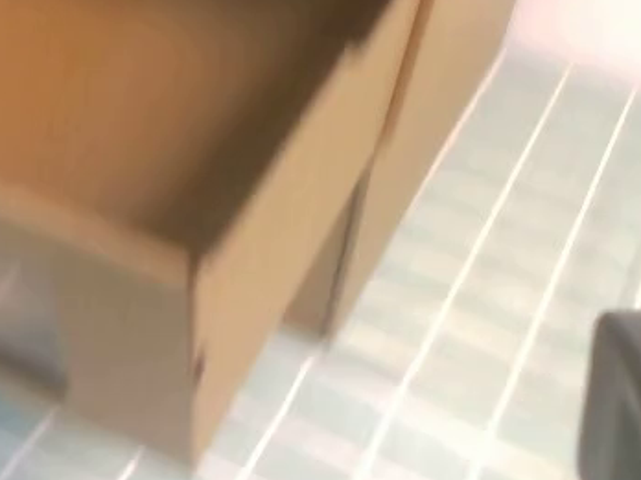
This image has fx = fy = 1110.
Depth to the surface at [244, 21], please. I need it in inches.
22.9 inches

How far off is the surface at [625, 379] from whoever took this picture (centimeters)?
10.7 centimeters

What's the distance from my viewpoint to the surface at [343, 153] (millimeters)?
422 millimeters

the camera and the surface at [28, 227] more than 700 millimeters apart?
No

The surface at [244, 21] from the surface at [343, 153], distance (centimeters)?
18.8 centimeters

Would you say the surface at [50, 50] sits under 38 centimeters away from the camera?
No

